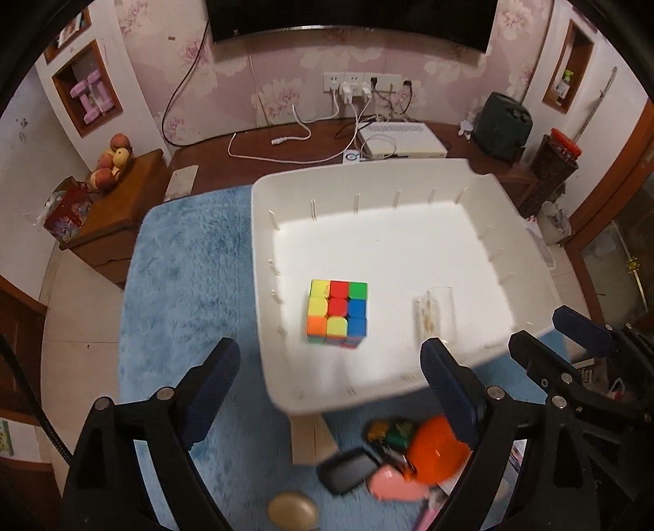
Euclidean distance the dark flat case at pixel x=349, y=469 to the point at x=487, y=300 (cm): 25.9
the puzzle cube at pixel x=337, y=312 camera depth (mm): 223
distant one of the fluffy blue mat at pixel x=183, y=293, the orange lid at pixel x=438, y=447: fluffy blue mat
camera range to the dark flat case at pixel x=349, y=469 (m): 0.186
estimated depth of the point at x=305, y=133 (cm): 89.7
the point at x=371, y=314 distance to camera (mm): 276
